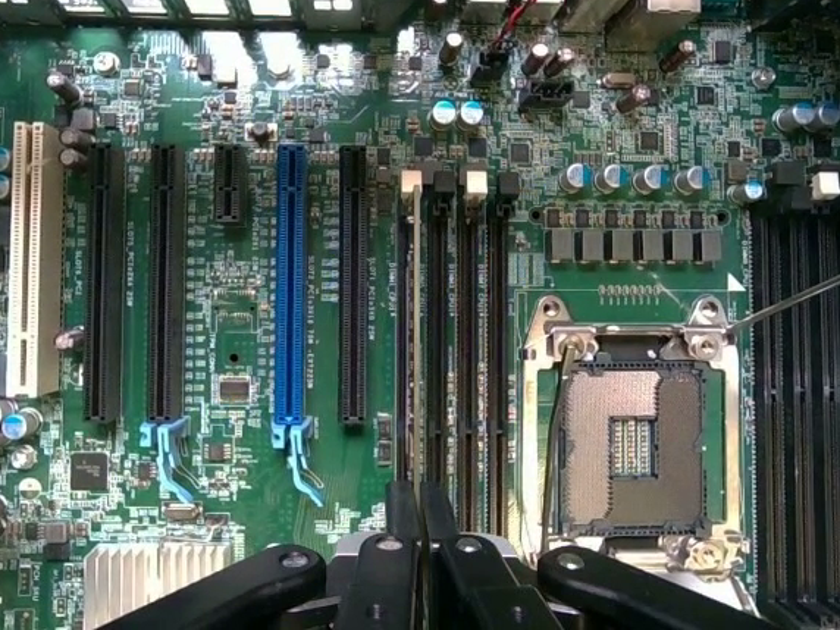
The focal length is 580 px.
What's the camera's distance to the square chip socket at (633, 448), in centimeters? 19.8 centimeters
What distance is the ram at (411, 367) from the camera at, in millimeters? 195 millimeters
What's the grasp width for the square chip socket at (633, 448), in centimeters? 4.9 centimeters
